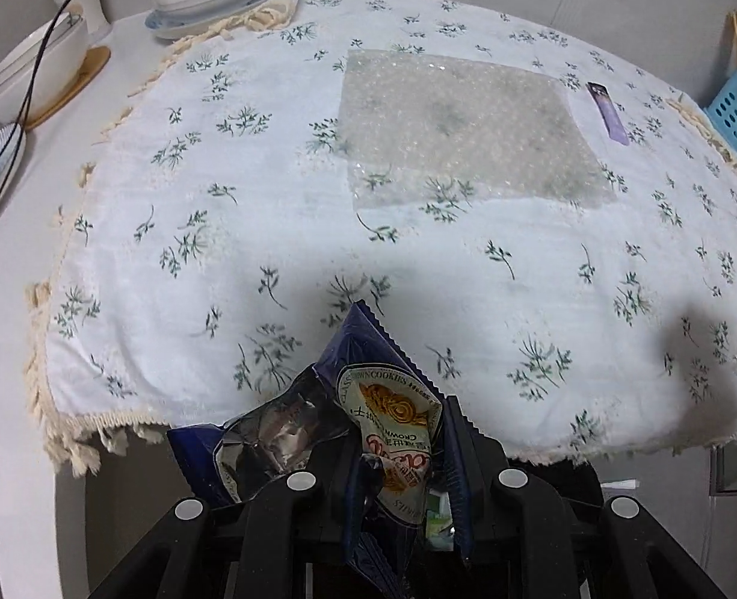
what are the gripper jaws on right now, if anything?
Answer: The jaws are at a crinkled dark blue cookie wrapper.
Please estimate how far the crumpled dark blue cookie wrapper at 383,403 lies from the spot at 567,244.
Answer: 201 mm.
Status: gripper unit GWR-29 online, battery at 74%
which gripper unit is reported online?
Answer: GWR-29
Distance from camera to the small purple wrapper at 606,108: does it exceed 500 mm? Return a boolean.
Answer: False
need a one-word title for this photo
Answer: Tabletop
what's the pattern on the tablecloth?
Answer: It has scattered green leafy sprigs on a white background.
